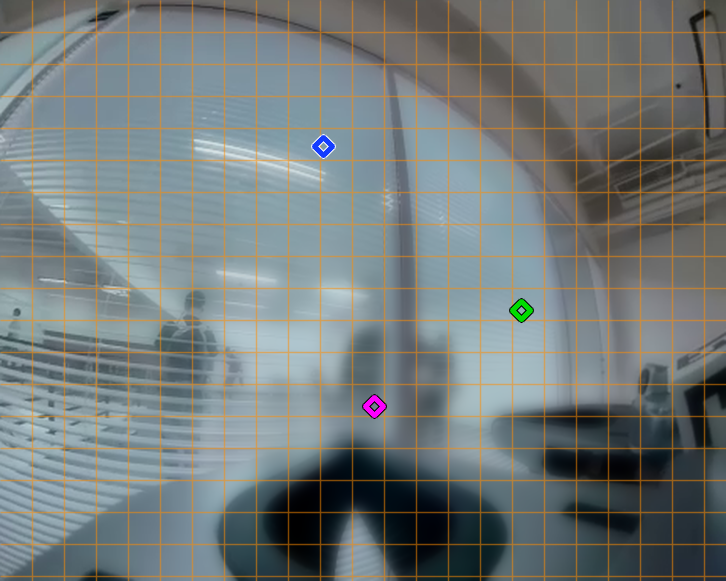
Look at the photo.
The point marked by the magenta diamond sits 16 inches from the camera.
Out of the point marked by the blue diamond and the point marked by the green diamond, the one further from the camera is the point marked by the green diamond.
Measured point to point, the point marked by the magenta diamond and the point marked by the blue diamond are 23 inches apart.
